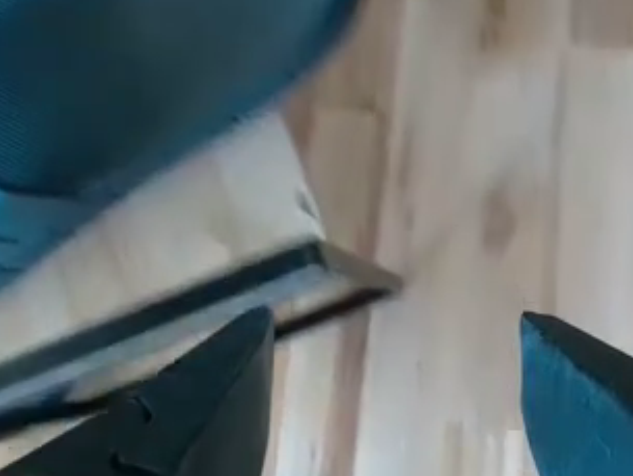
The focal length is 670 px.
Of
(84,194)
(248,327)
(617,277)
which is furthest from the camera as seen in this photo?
(617,277)

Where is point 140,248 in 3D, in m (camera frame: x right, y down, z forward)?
(-0.064, 0.004, 0.250)

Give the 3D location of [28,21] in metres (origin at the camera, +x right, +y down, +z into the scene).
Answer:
(-0.099, -0.075, 0.234)

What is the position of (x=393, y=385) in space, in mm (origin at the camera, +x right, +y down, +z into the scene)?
(42, 80, 365)

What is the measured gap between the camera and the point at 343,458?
36.8cm

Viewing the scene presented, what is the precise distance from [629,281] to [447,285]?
9.3 cm

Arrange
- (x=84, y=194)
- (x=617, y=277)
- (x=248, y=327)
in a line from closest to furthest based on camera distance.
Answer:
1. (x=248, y=327)
2. (x=84, y=194)
3. (x=617, y=277)

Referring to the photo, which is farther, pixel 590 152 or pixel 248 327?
pixel 590 152

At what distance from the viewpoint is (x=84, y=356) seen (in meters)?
0.22

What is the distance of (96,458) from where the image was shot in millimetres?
62

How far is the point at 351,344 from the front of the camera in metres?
0.37

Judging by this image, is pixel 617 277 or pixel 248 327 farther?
pixel 617 277

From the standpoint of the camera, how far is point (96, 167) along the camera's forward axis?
224 millimetres

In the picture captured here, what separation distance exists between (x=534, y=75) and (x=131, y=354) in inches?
10.15

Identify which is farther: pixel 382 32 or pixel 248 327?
pixel 382 32

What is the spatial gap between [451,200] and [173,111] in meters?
0.19

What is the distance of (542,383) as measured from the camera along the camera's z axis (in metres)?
0.09

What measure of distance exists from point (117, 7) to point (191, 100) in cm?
4.3

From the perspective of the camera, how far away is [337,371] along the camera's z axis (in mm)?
374

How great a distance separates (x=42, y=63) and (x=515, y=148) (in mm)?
239

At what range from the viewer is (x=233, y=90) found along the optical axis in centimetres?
21.8

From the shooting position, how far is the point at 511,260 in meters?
0.35

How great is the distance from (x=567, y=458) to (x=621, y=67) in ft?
1.04
